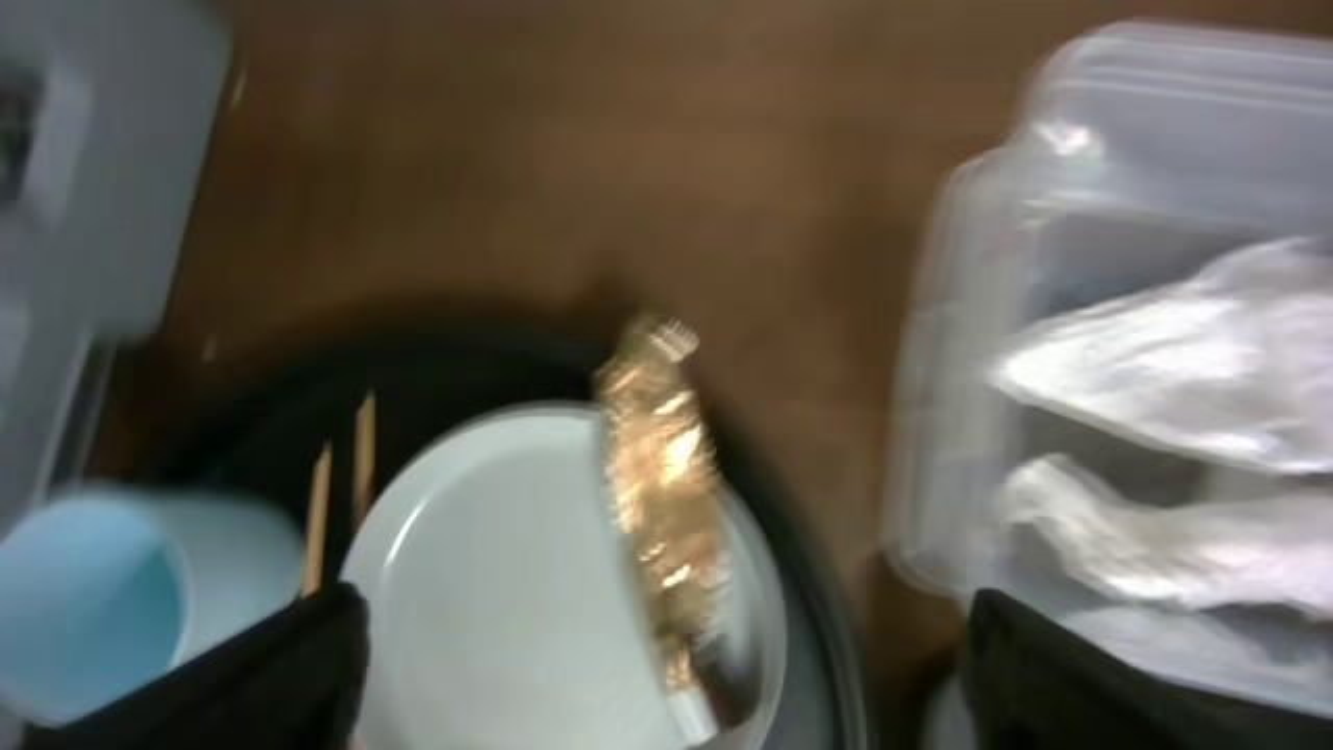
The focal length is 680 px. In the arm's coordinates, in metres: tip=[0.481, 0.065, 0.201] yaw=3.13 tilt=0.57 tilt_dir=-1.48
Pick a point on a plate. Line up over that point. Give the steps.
Plate: pixel (511, 646)
Where the gripper would land: (691, 522)
Gap right in the picture ≈ -0.080 m
Gap up in the picture ≈ -0.059 m
Picture right, in the arm's axes = (cos(yaw), sin(yaw)) = (cos(3.13), sin(3.13)) = (-1.000, 0.012)
Picture up, in the arm's axes = (-sin(yaw), cos(yaw)) = (-0.012, -1.000)
Move = gap right * picture right + gap up * picture up = -0.080 * (-1.000, 0.012) + (-0.059) * (-0.012, -1.000) = (0.081, 0.058) m
Goal = tip + move = (0.481, 0.065) + (0.081, 0.058) = (0.562, 0.123) m
Length of the move = sqrt(0.081^2 + 0.058^2) = 0.100 m
Lined up before moving (within 0.02 m)? 0.100 >= 0.02, so no
